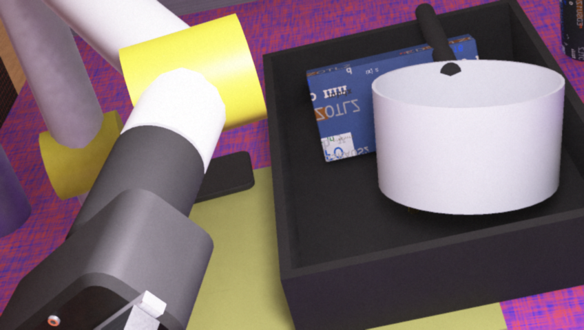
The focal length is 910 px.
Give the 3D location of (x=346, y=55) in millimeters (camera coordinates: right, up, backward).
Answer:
(64, 129, -1072)

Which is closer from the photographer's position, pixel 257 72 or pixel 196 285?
pixel 196 285

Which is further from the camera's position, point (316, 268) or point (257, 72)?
point (257, 72)

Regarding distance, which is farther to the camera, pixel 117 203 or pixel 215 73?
pixel 215 73

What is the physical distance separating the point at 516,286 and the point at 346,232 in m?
0.187

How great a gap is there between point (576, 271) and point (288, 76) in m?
0.447

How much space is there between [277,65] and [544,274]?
0.440 m

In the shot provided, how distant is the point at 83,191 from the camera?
32.49 inches

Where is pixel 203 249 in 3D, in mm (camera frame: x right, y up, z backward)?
(-38, -36, -393)

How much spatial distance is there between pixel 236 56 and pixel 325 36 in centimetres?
74.9

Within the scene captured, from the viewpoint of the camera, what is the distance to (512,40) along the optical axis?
3.507 ft

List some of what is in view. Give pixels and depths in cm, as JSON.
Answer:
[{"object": "pot", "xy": [467, 139], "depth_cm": 75.1}]

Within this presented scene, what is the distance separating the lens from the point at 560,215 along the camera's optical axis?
73.5 cm

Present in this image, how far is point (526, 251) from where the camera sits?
0.746 metres

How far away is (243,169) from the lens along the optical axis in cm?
101.0

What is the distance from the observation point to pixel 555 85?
827mm

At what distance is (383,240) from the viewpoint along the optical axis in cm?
86.8

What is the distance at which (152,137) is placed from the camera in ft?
1.514
